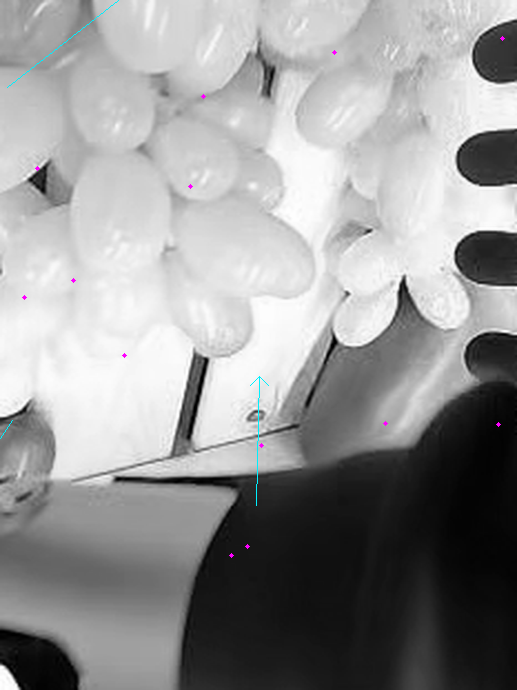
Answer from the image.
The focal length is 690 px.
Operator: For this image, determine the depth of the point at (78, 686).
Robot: 7.8 centimetres.
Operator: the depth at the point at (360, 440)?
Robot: 30.2 centimetres.
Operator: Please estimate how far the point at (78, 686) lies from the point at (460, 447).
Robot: 4.7 centimetres.
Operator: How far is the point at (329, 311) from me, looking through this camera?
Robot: 30.0 centimetres.
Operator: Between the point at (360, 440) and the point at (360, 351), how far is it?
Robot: 3.7 centimetres.
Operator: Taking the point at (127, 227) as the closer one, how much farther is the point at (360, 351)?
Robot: 14.8 centimetres.
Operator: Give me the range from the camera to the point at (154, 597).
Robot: 7.4 centimetres.
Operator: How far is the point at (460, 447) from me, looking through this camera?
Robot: 6.4 centimetres.
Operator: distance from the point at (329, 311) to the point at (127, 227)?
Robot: 16.0 centimetres.
